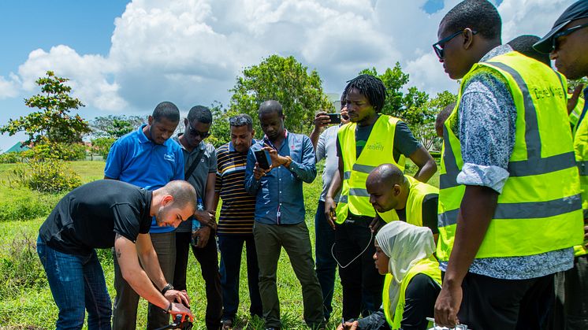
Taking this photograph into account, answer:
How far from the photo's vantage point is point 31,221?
9.17 meters

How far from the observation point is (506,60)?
5.22ft

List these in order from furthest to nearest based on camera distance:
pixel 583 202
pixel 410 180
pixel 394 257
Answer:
pixel 410 180 > pixel 394 257 > pixel 583 202

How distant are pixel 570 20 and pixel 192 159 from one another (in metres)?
3.08

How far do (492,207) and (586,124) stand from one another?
0.89 m

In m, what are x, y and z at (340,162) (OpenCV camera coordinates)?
(0.41, -0.02, 3.76)

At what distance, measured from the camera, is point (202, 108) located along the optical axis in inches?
156

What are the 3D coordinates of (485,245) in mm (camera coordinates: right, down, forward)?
(708, 297, 1568)

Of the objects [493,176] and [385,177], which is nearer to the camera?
[493,176]

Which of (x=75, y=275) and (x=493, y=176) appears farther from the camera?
(x=75, y=275)

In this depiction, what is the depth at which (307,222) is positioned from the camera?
7918 millimetres

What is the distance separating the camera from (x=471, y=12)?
68.5 inches

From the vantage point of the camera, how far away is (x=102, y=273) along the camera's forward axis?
3107mm

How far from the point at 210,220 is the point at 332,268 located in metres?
1.23

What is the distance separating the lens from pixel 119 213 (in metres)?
2.57

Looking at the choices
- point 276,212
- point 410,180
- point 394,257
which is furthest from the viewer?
point 276,212

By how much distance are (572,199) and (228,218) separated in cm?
293

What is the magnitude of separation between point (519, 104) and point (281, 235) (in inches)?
99.4

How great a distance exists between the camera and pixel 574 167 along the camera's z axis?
1.61 m

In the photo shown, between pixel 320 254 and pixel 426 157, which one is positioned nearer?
pixel 426 157

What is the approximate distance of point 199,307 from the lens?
14.1ft

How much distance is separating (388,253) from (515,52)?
4.31 ft

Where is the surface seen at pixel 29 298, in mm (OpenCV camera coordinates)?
(-2818, 1420, 4531)
